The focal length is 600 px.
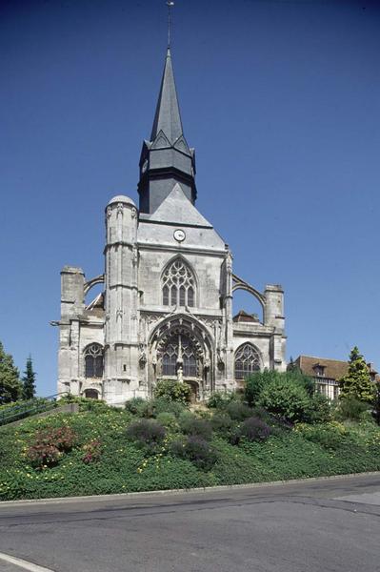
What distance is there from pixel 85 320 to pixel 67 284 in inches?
150

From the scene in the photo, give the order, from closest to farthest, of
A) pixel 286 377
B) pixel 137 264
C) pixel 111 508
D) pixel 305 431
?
pixel 111 508 < pixel 305 431 < pixel 286 377 < pixel 137 264

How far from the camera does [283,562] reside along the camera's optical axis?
8203 millimetres

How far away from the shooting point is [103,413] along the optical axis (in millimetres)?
28734

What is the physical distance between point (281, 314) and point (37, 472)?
31705 mm

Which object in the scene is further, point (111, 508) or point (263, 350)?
point (263, 350)

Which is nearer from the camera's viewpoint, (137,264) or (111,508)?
(111,508)

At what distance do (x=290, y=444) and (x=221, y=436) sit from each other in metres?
3.07

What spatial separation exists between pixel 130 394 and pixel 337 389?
2065 centimetres

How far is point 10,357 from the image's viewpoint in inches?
1839

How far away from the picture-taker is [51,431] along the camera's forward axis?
2127 cm

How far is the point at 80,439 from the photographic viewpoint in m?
21.6

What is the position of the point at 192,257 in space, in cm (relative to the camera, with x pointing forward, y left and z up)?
(4606, -22, 217)

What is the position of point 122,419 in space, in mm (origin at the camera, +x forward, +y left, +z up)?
(26266, 2984, -5904)

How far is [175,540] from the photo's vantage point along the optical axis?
30.7 ft

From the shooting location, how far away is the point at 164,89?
187ft

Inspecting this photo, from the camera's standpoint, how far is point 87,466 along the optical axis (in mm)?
18984

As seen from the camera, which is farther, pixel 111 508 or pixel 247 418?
pixel 247 418

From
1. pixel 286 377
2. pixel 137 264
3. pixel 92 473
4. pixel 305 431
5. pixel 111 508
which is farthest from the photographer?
pixel 137 264

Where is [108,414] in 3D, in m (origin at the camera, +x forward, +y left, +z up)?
(28.33, 3.90, -6.10)

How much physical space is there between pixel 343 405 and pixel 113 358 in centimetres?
1552

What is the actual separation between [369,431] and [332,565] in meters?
23.5

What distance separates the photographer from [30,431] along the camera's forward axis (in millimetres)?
23125
